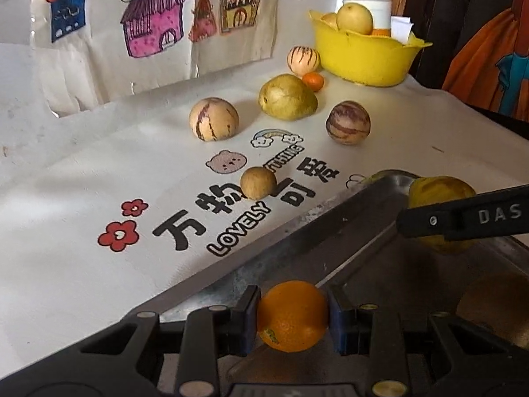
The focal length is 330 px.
closer one (the pear located at (287, 97), the white jar located at (372, 5)):
The pear.
closer one (the dark framed painting located at (520, 13), the yellow bowl located at (362, 57)):
The yellow bowl.
the small brown fruit located at (259, 183) aperture needed:
1 inch.
the metal tray located at (360, 227) distance to camera:
10 inches.
the small brown fruit located at (259, 183) z-depth:
10 inches.
